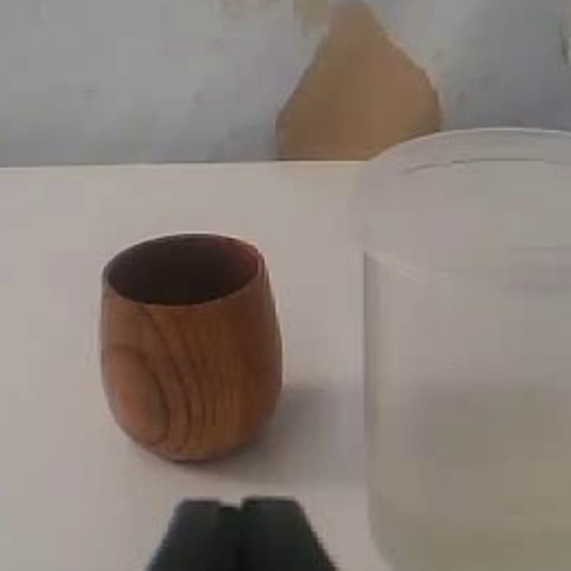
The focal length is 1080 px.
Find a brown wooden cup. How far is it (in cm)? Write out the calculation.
Position in the image: (192, 342)
Endpoints: (190, 234), (190, 461)
Size in the image = 461 − 234 = 227 px
Actual size ≈ 9.2 cm
Depth = focal length × actual size ÷ size in the image = 1080 × 9.2 ÷ 227 = 43.8 cm
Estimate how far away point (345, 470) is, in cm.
43.6
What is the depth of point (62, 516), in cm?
42.2
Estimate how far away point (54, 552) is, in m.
0.406
